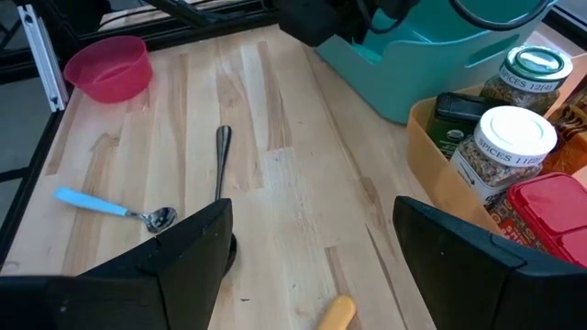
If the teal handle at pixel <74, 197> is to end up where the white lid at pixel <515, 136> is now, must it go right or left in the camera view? Right.
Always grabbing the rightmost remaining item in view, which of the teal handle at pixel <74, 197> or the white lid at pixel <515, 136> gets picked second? The teal handle.
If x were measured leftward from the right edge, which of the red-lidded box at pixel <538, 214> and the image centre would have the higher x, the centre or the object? The centre.
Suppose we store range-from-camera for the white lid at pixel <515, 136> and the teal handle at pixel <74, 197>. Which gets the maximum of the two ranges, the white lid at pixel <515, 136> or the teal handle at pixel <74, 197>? The teal handle.
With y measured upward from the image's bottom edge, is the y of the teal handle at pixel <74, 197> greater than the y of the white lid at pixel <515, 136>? No.
